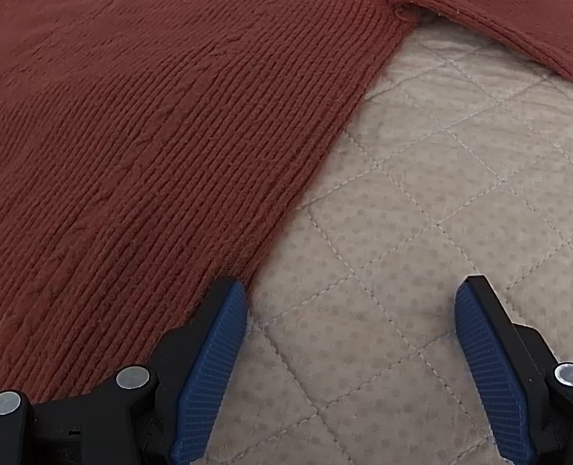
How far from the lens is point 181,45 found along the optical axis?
0.20m

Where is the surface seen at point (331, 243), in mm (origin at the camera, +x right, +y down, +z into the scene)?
(14, 3, 141)

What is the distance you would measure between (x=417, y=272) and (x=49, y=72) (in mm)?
197

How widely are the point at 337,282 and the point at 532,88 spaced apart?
12.3 cm

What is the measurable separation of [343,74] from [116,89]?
0.318 ft

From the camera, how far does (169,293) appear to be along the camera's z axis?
0.440 ft

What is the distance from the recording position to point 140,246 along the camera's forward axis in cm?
14.3

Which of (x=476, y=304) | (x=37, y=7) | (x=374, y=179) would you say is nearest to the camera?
(x=476, y=304)

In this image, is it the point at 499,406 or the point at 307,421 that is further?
the point at 307,421

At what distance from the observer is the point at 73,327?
130mm

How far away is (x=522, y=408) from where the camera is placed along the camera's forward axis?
0.229 feet

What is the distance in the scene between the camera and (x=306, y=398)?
0.12 metres

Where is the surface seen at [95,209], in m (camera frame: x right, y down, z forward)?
(-0.069, -0.006, 0.153)

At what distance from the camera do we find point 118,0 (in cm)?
24.4

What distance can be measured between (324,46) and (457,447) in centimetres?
15.9

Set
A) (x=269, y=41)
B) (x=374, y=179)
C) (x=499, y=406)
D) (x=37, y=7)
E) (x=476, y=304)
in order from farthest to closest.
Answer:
(x=37, y=7) > (x=269, y=41) > (x=374, y=179) > (x=476, y=304) > (x=499, y=406)

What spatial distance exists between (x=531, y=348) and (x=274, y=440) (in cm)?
6.7

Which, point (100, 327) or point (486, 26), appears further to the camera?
point (486, 26)

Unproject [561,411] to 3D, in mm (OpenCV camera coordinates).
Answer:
(48, 35, 68)

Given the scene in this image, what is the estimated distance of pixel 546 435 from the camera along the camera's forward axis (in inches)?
2.52

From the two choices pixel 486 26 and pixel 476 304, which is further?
pixel 486 26

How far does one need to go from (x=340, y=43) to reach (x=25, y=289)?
0.16 meters

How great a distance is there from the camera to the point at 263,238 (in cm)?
14.2
